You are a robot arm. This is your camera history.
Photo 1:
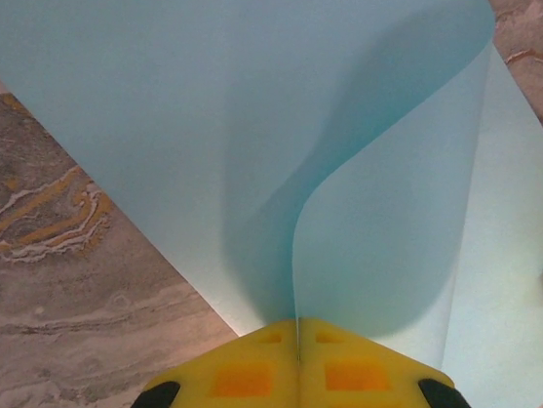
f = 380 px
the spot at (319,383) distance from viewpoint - 0.063 m
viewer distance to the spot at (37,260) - 0.086 m
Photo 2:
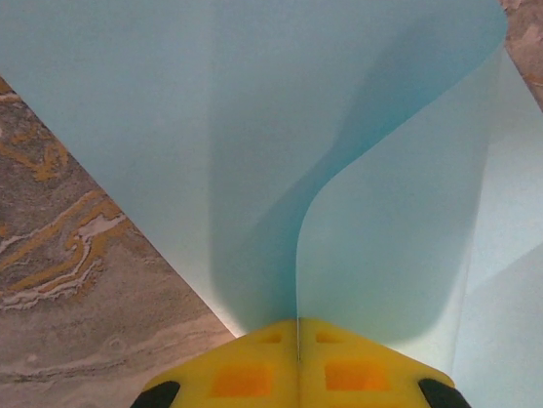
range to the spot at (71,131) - 0.081 m
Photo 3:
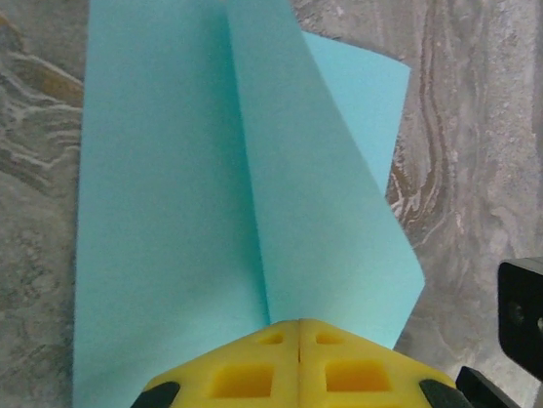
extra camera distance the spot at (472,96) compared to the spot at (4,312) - 0.085 m
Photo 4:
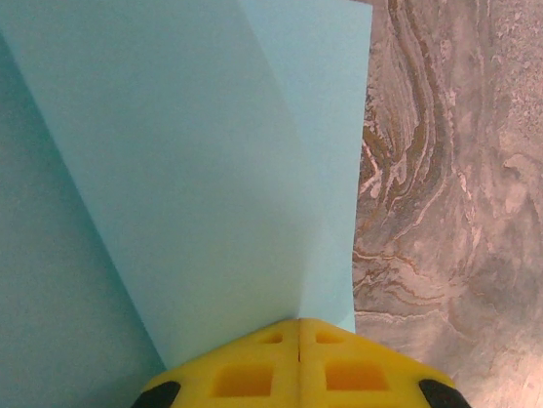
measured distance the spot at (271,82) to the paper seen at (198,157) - 0.021 m
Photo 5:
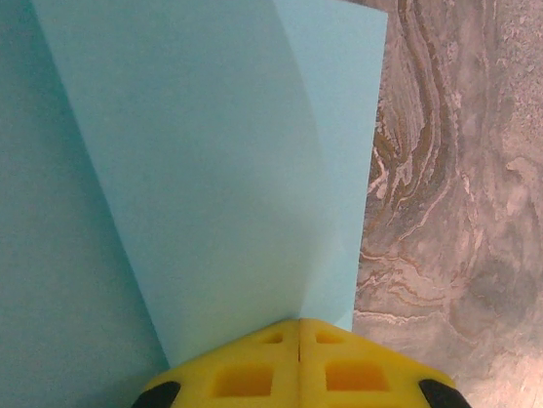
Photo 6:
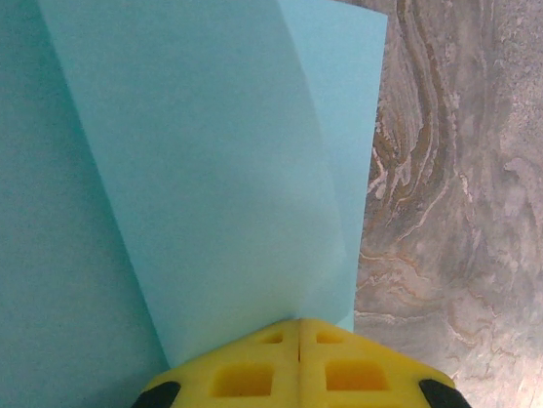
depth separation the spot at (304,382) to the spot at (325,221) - 0.024 m
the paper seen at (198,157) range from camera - 0.063 m
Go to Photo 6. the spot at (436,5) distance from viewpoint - 0.100 m
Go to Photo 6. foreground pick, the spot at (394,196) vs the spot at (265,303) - the spot at (265,303)
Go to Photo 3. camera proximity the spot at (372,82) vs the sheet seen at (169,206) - the sheet seen at (169,206)
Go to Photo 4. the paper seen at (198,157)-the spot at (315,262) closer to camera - the paper seen at (198,157)
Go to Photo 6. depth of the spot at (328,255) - 0.091 m
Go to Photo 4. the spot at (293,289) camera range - 0.090 m
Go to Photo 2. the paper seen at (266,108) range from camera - 0.086 m
